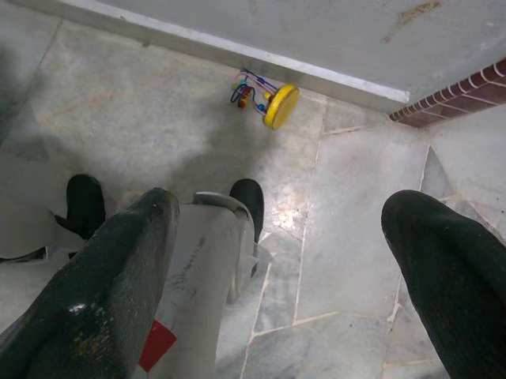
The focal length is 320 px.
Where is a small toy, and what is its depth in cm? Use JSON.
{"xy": [280, 103], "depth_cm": 53.7}
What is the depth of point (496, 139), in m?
0.61
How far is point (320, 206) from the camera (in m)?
0.63
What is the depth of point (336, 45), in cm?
43.4
